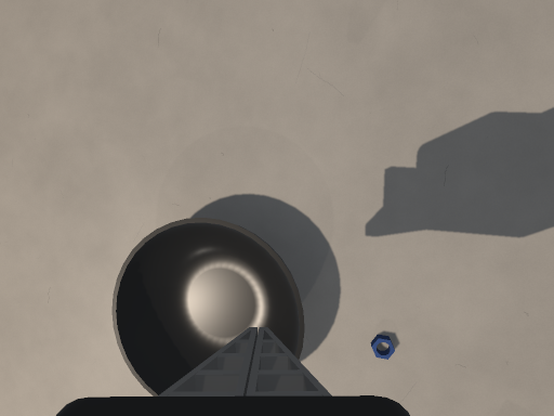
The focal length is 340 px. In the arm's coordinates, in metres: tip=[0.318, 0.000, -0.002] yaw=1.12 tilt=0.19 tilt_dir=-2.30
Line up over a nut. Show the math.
Nut: at (385, 352)
Where the gripper would land: (286, 287)
Offset right in the picture ≈ 0.063 m
Offset up in the picture ≈ -0.045 m
Picture right, in the arm's axes = (cos(yaw), sin(yaw)) = (cos(1.12), sin(1.12)) = (0.436, 0.900)
Picture up, in the arm's axes = (-sin(yaw), cos(yaw)) = (-0.900, 0.436)
Move = offset right × picture right + offset up × picture up = 0.063 × (0.436, 0.900) + (-0.045) × (-0.900, 0.436) = (0.068, 0.037) m
New position = tip + move = (0.318, 0.000) + (0.068, 0.037) = (0.386, 0.037) m
Distance to move = √(0.068² + 0.037²) = 0.077 m
Lined up already (within 0.02 m)? 0.077 ≥ 0.02, so no
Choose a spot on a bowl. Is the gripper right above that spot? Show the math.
Bowl: at (199, 298)
Where the gripper would land: (286, 287)
Offset right in the picture ≈ -0.067 m
Offset up in the picture ≈ -0.015 m
Picture right, in the arm's axes = (cos(yaw), sin(yaw)) = (cos(1.12), sin(1.12)) = (0.436, 0.900)
Picture up, in the arm's axes = (-sin(yaw), cos(yaw)) = (-0.900, 0.436)
Move = offset right × picture right + offset up × picture up = -0.067 × (0.436, 0.900) + (-0.015) × (-0.900, 0.436) = (-0.016, -0.067) m
New position = tip + move = (0.318, 0.000) + (-0.016, -0.067) = (0.302, -0.067) m
Distance to move = √((-0.016)² + (-0.067)²) = 0.069 m
Lined up (within 0.02 m)? 0.069 ≥ 0.02, so no
